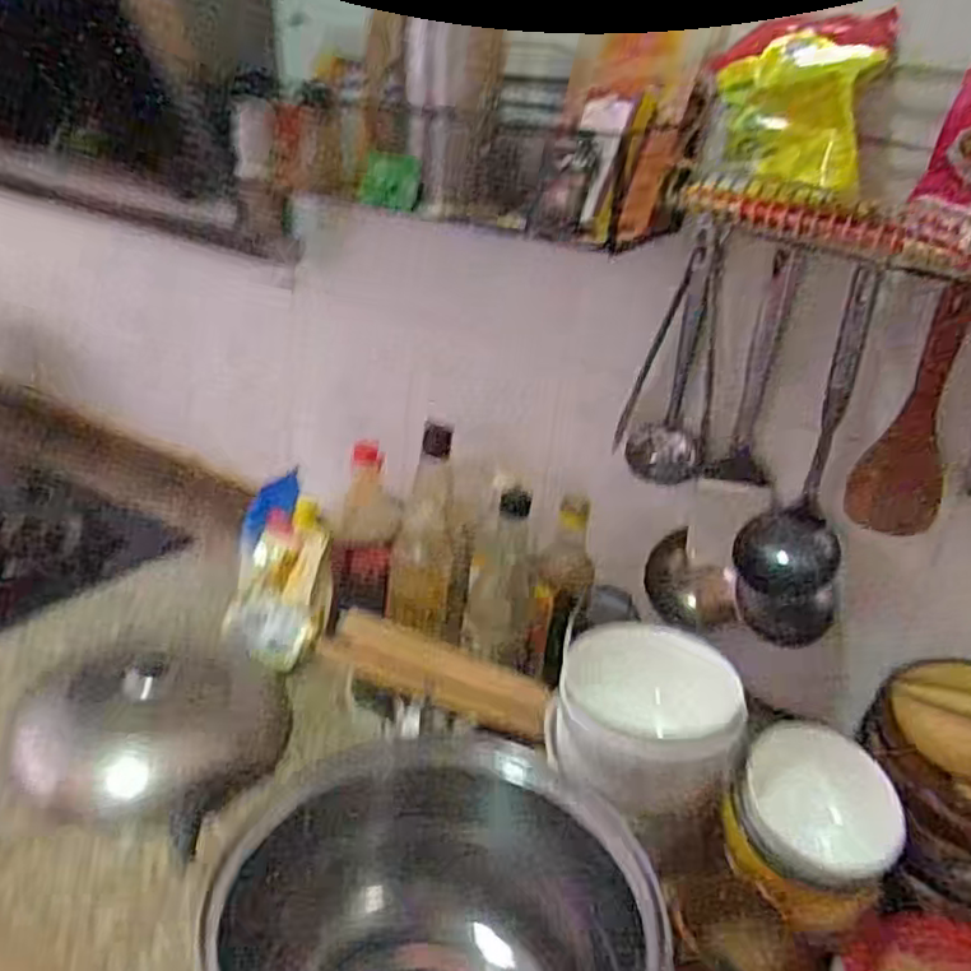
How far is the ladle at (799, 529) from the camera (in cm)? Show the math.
Edge pixels: (881, 275), (743, 582)
Physical size ≈ 32.4 cm
Size in the image = √((881 − 743)² + (582 − 275)²) = 337 px
Focal length ≈ 850 px
Depth = focal length × physical size / size in the image = 850 × 32.4 / 337 = 81.7 cm
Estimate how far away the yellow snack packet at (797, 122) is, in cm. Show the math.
Edge pixels: (708, 160), (887, 50)
Physical size ≈ 17.2 cm
Size in the image = √((887 − 708)² + (160 − 50)²) = 210 px
Depth = focal length × physical size / size in the image = 850 × 17.2 / 210 = 69.6 cm
